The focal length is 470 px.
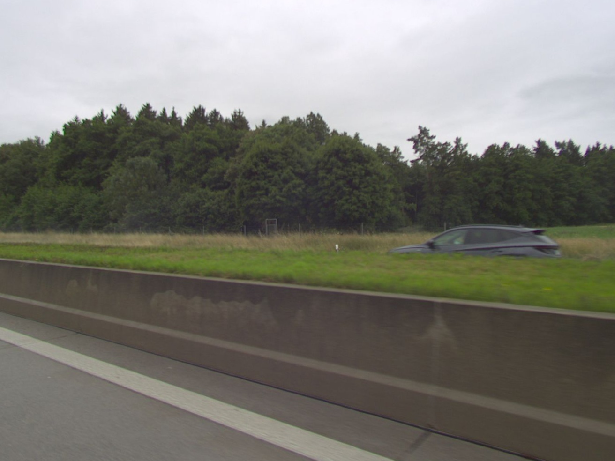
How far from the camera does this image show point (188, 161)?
6603 centimetres

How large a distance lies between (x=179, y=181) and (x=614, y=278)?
7287cm

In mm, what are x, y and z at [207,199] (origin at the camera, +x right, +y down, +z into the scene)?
(-12211, -3662, 56077)

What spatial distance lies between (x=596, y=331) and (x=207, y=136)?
65.1 meters

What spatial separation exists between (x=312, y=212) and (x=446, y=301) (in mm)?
39057

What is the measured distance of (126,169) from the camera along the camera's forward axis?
7682cm

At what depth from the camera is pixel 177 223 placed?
5742 cm

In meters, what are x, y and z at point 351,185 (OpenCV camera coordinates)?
(3.83, -3.85, 41.33)

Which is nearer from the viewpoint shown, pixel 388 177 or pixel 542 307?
pixel 542 307

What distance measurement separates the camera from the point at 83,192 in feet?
244

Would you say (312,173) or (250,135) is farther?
(250,135)

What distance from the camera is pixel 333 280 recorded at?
4.44m

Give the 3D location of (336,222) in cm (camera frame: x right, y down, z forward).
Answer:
(249, -68, 4085)

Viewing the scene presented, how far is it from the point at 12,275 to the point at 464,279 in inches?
292

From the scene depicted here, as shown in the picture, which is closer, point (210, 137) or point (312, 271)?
point (312, 271)

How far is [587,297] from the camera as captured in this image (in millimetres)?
3511

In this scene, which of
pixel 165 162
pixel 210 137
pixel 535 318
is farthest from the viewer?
pixel 165 162

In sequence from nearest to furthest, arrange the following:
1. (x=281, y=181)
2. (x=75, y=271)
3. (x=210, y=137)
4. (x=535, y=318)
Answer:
(x=535, y=318) → (x=75, y=271) → (x=281, y=181) → (x=210, y=137)

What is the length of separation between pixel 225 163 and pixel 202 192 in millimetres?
6408

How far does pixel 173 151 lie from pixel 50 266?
68231 millimetres

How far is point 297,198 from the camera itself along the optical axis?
41.7 meters

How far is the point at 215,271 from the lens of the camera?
5.57 metres

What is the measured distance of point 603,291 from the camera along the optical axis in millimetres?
3821
